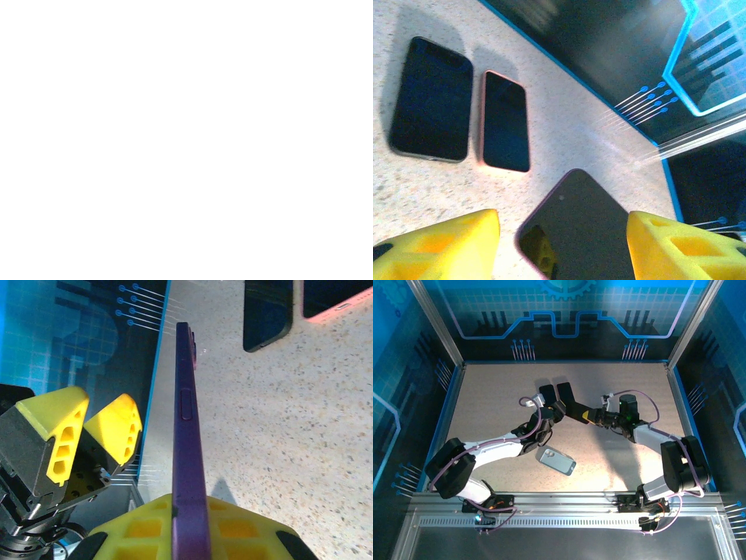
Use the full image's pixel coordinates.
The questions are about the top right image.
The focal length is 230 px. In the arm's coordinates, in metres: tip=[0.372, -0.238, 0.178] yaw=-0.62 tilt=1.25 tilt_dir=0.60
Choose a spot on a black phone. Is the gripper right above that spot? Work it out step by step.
Black phone: pixel (431, 99)
Spot straight below the gripper: (422, 261)
Offset right in the picture ≈ -0.046 m (measured in the arm's xy plane; from this camera angle, the point appears right of the landing spot)
Offset up in the picture ≈ 0.151 m
Picture right, in the arm's axes = (cos(yaw), sin(yaw)) = (cos(-0.62), sin(-0.62)) = (0.814, -0.581)
Picture up, in the arm's axes = (-sin(yaw), cos(yaw)) = (0.581, 0.814)
Move = offset right × picture right + offset up × picture up = -0.046 × (0.814, -0.581) + 0.151 × (0.581, 0.814) = (0.050, 0.150) m
Goal = tip + move = (0.372, -0.238) + (0.050, 0.150) = (0.422, -0.088) m
Length of the move = √(0.050² + 0.150²) = 0.158 m
Lined up (within 0.02 m)? 0.158 ≥ 0.02, so no
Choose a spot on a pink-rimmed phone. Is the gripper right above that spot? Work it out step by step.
Pink-rimmed phone: pixel (506, 122)
Spot straight below the gripper: (422, 261)
Offset right in the picture ≈ 0.046 m
Offset up in the picture ≈ 0.172 m
Picture right, in the arm's axes = (cos(yaw), sin(yaw)) = (cos(-0.62), sin(-0.62)) = (0.814, -0.581)
Picture up, in the arm's axes = (-sin(yaw), cos(yaw)) = (0.581, 0.814)
Move = offset right × picture right + offset up × picture up = 0.046 × (0.814, -0.581) + 0.172 × (0.581, 0.814) = (0.137, 0.113) m
Goal = tip + move = (0.372, -0.238) + (0.137, 0.113) = (0.509, -0.125) m
Length of the move = √(0.137² + 0.113²) = 0.178 m
Lined up (within 0.02 m)? 0.178 ≥ 0.02, so no
